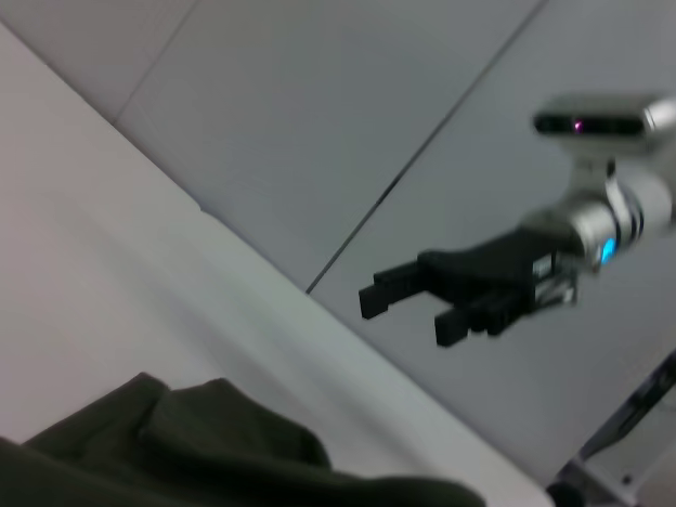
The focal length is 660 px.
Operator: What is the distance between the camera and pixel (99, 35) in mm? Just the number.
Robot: 932
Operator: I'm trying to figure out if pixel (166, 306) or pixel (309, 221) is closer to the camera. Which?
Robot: pixel (166, 306)
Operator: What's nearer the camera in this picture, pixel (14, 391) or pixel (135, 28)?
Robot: pixel (14, 391)
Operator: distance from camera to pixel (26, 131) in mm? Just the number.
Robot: 693
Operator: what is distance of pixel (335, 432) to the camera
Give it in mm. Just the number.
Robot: 562
